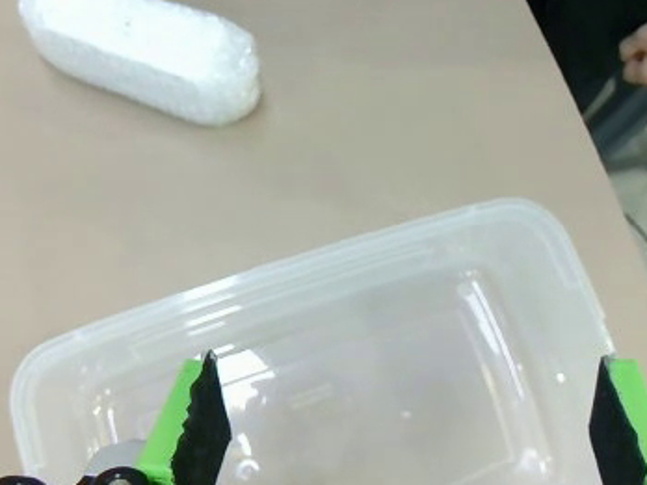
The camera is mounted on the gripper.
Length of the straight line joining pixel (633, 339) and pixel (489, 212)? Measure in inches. about 7.3in
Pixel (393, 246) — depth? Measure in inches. about 14.7in
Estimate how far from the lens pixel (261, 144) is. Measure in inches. about 19.0in
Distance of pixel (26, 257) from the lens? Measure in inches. about 17.8in
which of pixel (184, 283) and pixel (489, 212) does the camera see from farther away pixel (184, 283)
